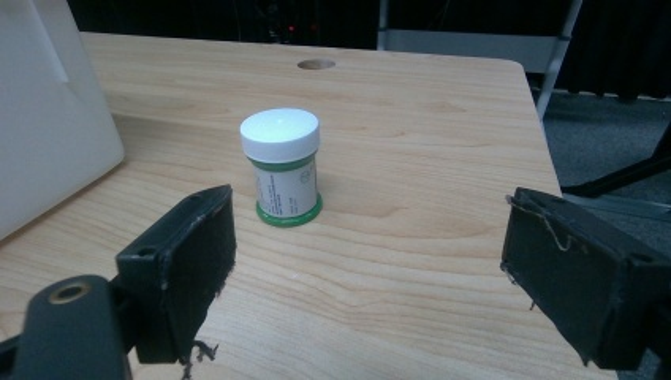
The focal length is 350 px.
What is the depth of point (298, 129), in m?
0.171
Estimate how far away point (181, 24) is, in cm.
154.1
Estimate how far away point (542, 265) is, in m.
0.082
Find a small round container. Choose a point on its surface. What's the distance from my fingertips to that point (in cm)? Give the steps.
Where the fingertips would meet: at (362, 209), depth ≈ 11.2 cm
Small round container: at (280, 130), depth ≈ 17.0 cm
Forward = object depth - fingertip depth = 17.0 - 11.2 = 5.8 cm
Right of the fingertips ≈ -3.5 cm
Down from the fingertips ≈ -3.6 cm
Distance = sqrt(forward^2 + right^2 + down^2) = sqrt(5.8^2 + (-3.5)^2 + (-3.6)^2) = 7.7 cm
